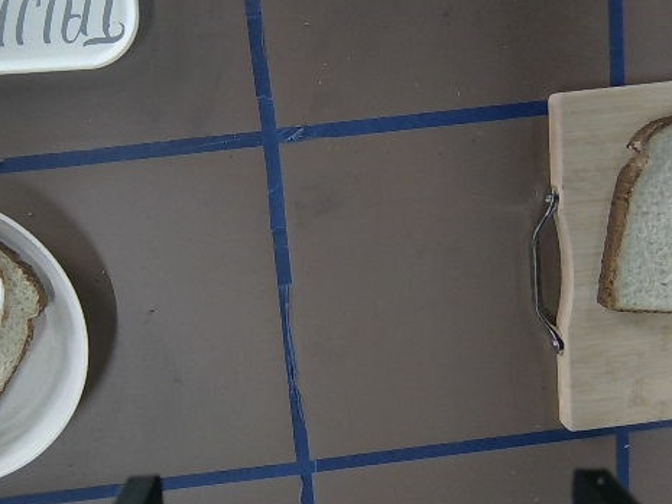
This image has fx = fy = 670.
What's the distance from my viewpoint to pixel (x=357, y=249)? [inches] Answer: around 18.3 in
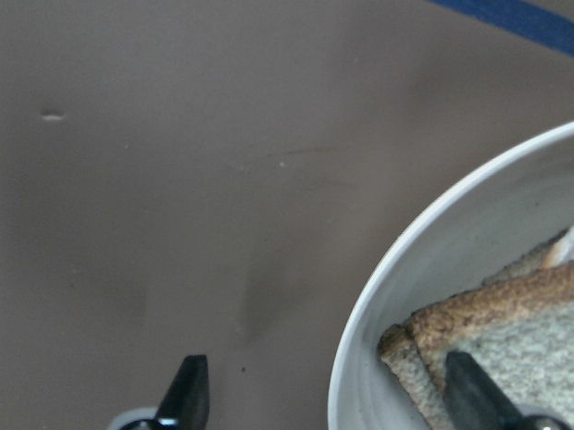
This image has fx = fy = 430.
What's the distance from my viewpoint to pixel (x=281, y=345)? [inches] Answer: around 6.7 in
